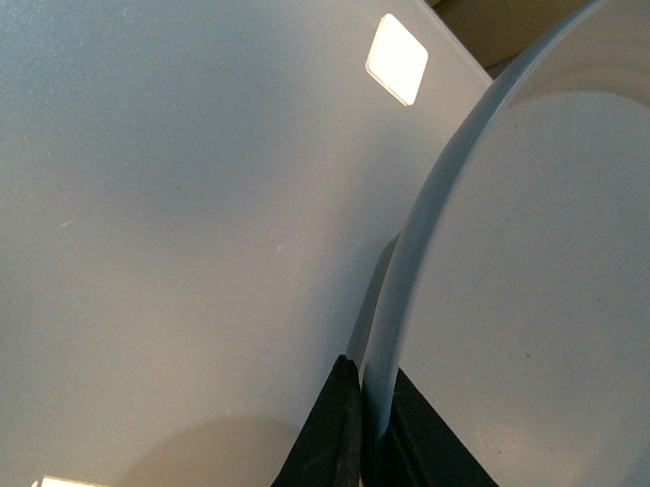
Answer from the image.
I want to know how far pixel <443, 464> is from the camera. [cm] Just the number.
7.0

Ranking pixel <4, 308> and pixel <397, 142> by distance from the camera, which comes out farther?
pixel <397, 142>

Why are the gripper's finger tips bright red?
They aren't red; the finger tips are black.

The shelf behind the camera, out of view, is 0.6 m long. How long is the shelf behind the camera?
0.6 m

From where the camera sits, does the spot located at <566, 311> lie nearer than pixel <175, 31>? Return a boolean.
true

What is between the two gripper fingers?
The rim of a pale, curved object

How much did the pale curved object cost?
Can't tell from the photo

